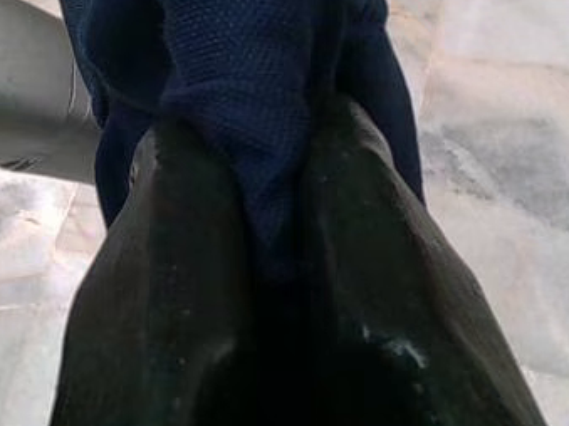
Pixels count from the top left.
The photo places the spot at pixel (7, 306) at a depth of 90.5 centimeters.
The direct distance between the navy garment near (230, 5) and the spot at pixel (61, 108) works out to 28.3 centimeters.
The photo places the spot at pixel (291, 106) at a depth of 7.1 centimeters.
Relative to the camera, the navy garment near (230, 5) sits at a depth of 7.4 centimeters.
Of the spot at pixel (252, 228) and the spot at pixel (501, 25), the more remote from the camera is the spot at pixel (501, 25).
